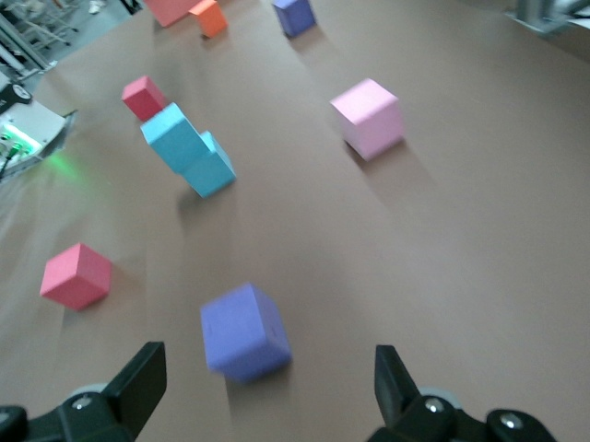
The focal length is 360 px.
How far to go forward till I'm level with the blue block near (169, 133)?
31.9 centimetres ahead.

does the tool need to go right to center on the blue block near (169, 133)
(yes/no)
No.

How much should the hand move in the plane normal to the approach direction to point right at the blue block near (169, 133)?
Go 15.3 centimetres to the left and 14.1 centimetres up.

